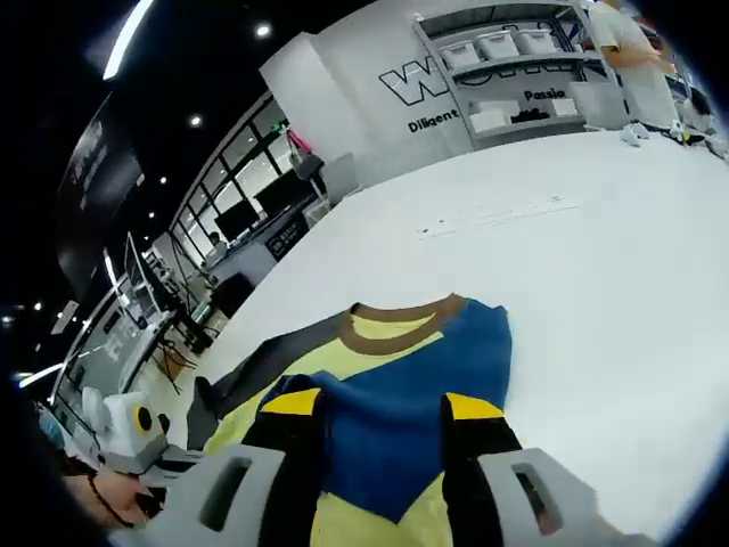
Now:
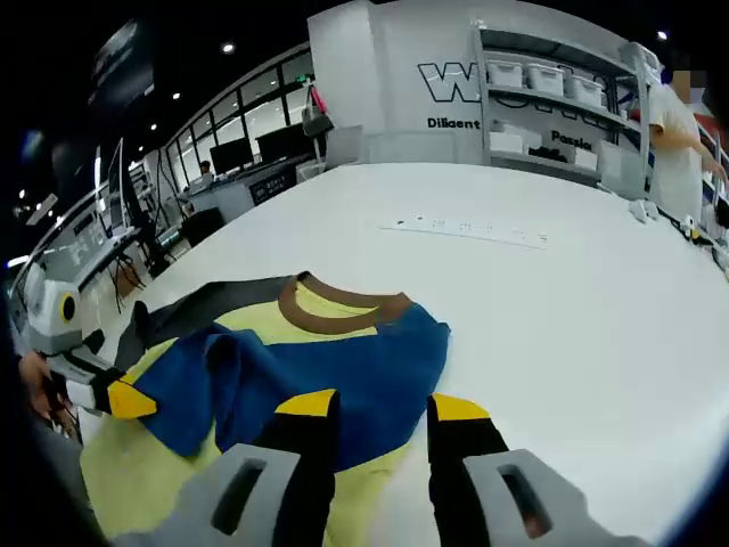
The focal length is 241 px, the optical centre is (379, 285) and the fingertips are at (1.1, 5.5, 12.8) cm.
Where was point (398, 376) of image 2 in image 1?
[474, 368]
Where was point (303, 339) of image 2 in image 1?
[375, 363]
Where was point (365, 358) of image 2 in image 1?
[436, 363]
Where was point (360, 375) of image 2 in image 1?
[437, 380]
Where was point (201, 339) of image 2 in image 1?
[275, 393]
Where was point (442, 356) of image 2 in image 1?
[507, 338]
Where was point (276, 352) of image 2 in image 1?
[353, 384]
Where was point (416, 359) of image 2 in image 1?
[484, 349]
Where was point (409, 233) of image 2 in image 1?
[436, 238]
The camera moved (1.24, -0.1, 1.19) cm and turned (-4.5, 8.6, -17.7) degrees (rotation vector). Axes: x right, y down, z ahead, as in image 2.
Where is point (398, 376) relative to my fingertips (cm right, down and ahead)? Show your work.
Same point in image 1: (474, 368)
Lens distortion: too large to triangulate
Depth by eye ≈ 15.2 cm
Right of the camera ≈ 1.3 cm
Down from the camera ≈ 6.1 cm
Offset = (right, down, depth) − fingertips = (1.3, 6.1, 15.2) − (1.1, 5.5, 12.8) = (0.2, 0.6, 2.4) cm
Would closing now pinch that exact spot? no
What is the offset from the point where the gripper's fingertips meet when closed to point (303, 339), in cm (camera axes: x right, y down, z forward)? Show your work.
Same point in image 1: (375, 363)
Lens distortion: too large to triangulate
Depth by eye ≈ 19.3 cm
Right of the camera ≈ -6.4 cm
Down from the camera ≈ 4.5 cm
Offset = (right, down, depth) − fingertips = (-6.4, 4.5, 19.3) − (1.1, 5.5, 12.8) = (-7.5, -1.0, 6.5) cm
Would closing now pinch that exact spot? no
